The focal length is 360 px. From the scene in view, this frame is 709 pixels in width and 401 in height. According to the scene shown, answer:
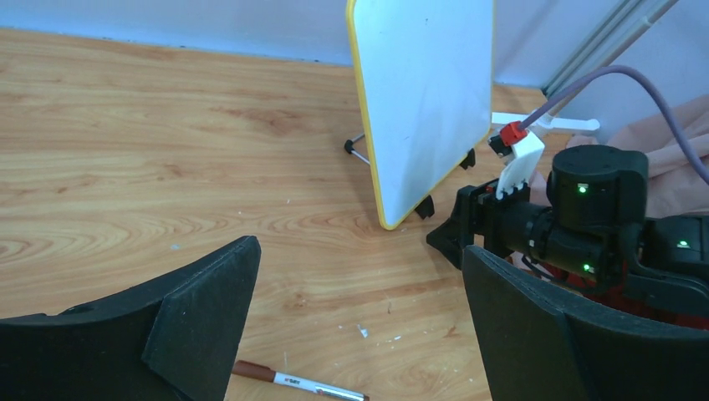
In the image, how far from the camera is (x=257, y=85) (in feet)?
1.886

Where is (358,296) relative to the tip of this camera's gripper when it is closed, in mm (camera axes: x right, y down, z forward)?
(-3, 93, 285)

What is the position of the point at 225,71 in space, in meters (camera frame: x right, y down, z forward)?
(-0.215, -0.211, 0.569)

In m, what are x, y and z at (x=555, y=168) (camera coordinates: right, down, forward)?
(0.168, -0.031, 0.310)

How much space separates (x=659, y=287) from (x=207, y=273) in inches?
13.34

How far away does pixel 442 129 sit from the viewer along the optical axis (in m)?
0.516

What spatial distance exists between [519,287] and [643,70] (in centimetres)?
90.3

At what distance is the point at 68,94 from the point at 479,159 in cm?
62.6

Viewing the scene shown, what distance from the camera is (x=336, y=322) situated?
0.410 m

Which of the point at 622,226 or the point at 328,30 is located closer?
the point at 622,226

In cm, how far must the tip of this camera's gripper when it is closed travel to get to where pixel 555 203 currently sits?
24.9

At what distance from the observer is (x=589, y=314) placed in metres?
0.078

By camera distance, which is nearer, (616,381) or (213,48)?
(616,381)

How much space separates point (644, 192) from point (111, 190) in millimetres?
524

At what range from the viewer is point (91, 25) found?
52.3 cm

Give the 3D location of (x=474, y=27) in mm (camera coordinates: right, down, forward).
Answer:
(165, -257, 522)

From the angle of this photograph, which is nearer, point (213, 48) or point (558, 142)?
point (213, 48)

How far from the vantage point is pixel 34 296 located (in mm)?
330

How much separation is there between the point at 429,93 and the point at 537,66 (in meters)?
0.554

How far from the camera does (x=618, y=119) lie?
79.6cm

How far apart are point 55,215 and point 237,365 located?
0.249 meters

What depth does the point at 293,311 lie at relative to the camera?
0.400 meters

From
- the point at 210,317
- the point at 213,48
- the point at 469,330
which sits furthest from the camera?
the point at 213,48

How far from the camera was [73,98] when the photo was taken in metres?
0.455

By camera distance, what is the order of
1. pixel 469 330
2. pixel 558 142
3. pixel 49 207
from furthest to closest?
pixel 558 142 → pixel 469 330 → pixel 49 207

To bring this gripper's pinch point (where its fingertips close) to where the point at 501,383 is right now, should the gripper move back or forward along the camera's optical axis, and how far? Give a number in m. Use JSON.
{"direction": "back", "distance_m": 0.042}

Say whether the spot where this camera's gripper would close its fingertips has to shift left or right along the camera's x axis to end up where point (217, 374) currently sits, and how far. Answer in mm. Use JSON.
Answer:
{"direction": "left", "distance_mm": 44}
